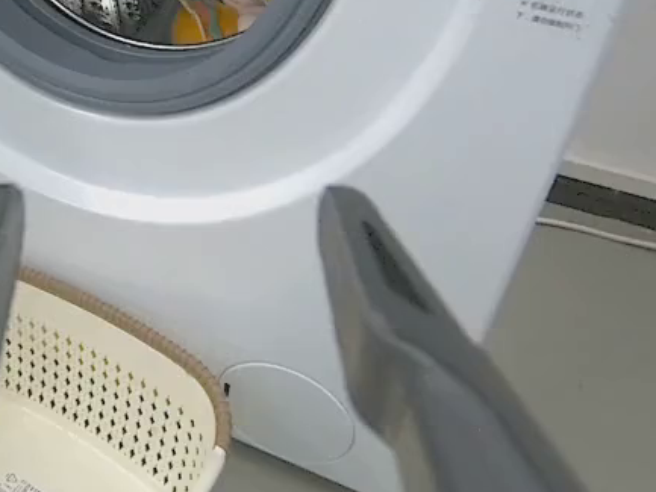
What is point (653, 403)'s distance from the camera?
32.75 inches

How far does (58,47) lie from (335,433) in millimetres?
366

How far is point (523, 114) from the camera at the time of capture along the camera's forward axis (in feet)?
1.35

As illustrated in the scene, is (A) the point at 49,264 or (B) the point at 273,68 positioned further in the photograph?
(A) the point at 49,264

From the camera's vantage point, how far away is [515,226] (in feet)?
1.49

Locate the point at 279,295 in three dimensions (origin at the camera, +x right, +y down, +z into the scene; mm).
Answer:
(-35, 35, 540)

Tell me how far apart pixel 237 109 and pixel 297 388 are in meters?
0.23

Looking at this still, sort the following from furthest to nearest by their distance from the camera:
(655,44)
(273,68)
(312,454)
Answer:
(655,44) > (312,454) > (273,68)

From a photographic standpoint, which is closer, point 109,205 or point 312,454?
point 109,205

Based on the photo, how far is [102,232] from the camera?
55.3 cm

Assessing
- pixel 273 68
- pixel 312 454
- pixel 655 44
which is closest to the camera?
pixel 273 68

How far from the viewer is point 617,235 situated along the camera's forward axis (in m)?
1.02

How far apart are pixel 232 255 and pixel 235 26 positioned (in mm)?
246

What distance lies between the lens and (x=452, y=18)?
1.332 feet

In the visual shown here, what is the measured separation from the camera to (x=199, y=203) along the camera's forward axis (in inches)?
20.55

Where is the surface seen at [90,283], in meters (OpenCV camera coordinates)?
(-0.194, 0.033, 0.594)

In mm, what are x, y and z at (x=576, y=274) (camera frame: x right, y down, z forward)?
(282, 30, 961)

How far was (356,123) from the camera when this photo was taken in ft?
1.50

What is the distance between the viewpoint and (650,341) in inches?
35.30

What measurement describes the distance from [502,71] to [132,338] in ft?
1.12

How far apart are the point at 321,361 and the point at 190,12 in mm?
347

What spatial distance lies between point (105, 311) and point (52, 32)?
22.6cm

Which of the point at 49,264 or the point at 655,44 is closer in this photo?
the point at 49,264
